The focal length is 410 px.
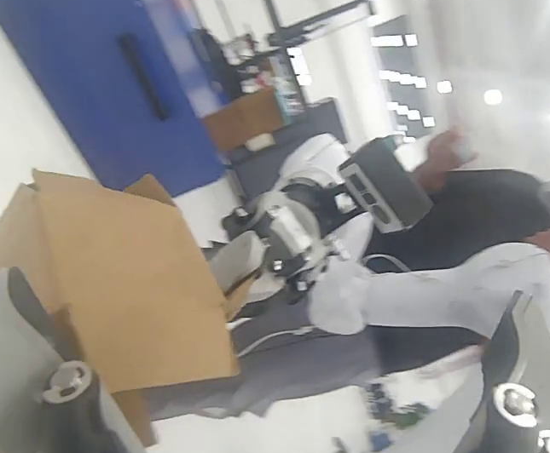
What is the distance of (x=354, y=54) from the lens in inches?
243.33

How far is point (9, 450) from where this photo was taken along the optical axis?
0.076 m

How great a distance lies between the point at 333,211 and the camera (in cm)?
37.6

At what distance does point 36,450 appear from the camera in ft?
0.254

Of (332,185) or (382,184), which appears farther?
(332,185)

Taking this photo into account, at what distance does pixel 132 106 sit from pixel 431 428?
677 millimetres

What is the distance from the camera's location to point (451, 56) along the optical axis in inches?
264.82

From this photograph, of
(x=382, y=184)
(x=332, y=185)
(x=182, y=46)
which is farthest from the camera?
(x=182, y=46)

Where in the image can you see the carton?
(125,283)

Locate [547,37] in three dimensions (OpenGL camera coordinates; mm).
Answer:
(3278, 2285, -4875)

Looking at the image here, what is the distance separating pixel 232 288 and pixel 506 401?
225mm

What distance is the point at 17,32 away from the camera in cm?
67.3

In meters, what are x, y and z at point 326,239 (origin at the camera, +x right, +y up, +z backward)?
(0.047, -0.012, -0.377)

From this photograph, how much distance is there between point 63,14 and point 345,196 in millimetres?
580

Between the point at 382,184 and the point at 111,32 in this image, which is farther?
the point at 111,32

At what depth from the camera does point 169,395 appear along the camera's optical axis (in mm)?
957

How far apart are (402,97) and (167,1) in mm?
5809

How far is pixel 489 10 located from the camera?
573.6 cm
